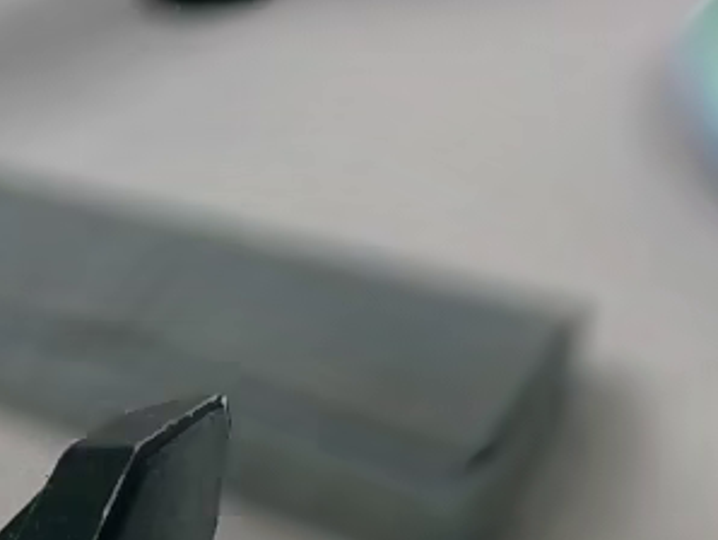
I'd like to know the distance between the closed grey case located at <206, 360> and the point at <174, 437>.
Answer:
roughly 8.1 cm
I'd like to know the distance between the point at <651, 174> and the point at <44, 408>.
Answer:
roughly 16.1 cm
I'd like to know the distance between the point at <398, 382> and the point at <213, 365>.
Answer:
roughly 3.3 cm
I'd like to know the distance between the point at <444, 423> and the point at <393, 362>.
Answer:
roughly 1.8 cm
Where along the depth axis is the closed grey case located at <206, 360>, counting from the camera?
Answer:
That's 16.4 cm.
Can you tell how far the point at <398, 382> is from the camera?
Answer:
About 15.5 cm.
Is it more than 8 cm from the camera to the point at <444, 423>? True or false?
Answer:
True.
